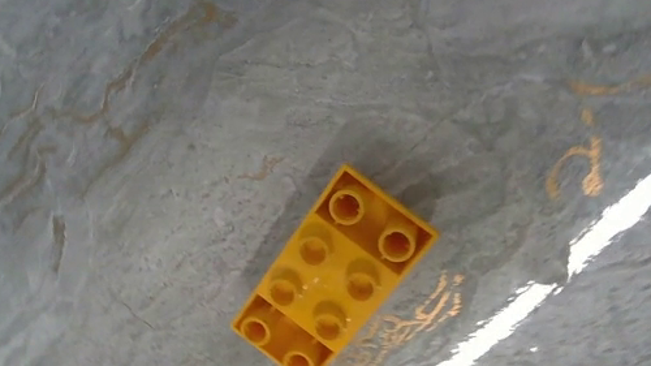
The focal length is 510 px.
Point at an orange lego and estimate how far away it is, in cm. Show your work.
Pixel: (360, 241)
Edges: (286, 244), (375, 311)
Size in pixels = sqrt((375 - 286)^2 + (311 - 244)^2) = 111 px
Real size: about 3.1 cm
Distance = focal length * real size / size in pixels = 510 * 3.1 / 111 = 14.2 cm
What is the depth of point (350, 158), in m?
0.15
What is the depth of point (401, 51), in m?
0.14
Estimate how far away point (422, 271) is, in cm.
15.5
